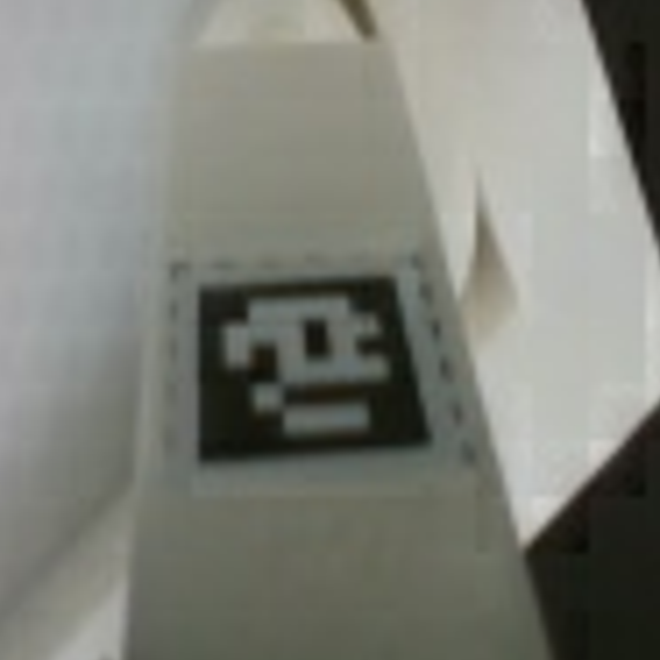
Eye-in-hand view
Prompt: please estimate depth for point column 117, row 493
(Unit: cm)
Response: 19.9 centimetres

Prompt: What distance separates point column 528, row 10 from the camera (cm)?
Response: 16.5 centimetres

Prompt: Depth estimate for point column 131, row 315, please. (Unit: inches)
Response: 7.6 inches

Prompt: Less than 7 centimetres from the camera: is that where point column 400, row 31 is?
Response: No

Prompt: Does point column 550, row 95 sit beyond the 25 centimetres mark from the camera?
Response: No

